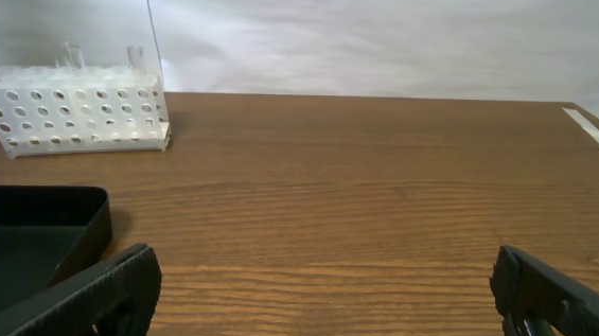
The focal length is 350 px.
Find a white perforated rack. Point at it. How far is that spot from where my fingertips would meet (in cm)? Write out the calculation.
Where the fingertips would meet: pixel (328, 263), depth ~ 9.8 cm
White perforated rack: pixel (68, 109), depth ~ 40.0 cm
Forward = object depth - fingertip depth = 40.0 - 9.8 = 30.2 cm
Right of the fingertips ~ -30.2 cm
Down from the fingertips ~ -8.8 cm
Total distance = sqrt(forward**2 + right**2 + down**2) = sqrt(30.2**2 + (-30.2)**2 + (-8.8)**2) = 43.6 cm
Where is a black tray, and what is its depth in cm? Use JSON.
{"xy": [49, 226], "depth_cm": 32.3}
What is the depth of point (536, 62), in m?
0.628
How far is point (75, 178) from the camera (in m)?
0.391
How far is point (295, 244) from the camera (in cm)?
33.3
